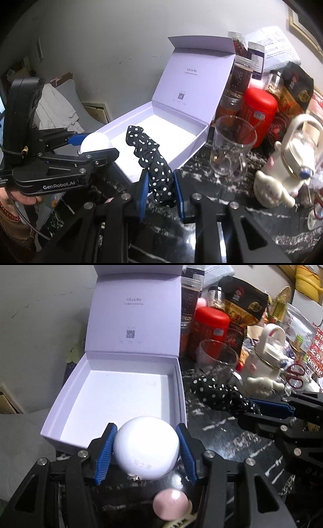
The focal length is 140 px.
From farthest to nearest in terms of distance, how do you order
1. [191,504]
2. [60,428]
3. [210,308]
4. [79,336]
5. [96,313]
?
[79,336], [210,308], [96,313], [60,428], [191,504]

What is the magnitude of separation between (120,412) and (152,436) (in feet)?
0.639

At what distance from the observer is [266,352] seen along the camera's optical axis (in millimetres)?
238

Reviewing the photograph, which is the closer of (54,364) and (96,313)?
(96,313)

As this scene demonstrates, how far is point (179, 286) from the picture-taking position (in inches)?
11.03

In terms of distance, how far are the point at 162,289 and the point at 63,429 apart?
0.383 meters

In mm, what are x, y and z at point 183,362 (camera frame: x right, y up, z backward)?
(64, 97, -407)

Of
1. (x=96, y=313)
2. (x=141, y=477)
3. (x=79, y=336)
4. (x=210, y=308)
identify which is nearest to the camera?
(x=141, y=477)

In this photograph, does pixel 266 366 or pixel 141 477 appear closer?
pixel 141 477

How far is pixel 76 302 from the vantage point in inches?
12.98

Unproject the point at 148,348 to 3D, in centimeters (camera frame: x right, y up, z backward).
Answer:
(-2.7, 10.5, -30.5)

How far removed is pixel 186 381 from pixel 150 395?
103 millimetres

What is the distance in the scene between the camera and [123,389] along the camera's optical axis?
0.313 m

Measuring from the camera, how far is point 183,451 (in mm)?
95

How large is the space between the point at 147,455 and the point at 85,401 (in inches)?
9.67

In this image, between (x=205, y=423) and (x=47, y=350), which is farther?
(x=47, y=350)

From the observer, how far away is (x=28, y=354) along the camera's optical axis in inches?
14.29

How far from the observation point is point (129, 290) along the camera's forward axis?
275mm

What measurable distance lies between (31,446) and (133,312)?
66.4cm

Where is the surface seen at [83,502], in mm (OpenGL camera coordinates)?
(-30, -45, -41)

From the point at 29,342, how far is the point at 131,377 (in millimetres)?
442

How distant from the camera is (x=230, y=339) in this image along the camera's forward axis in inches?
15.00

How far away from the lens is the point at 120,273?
26.0 cm
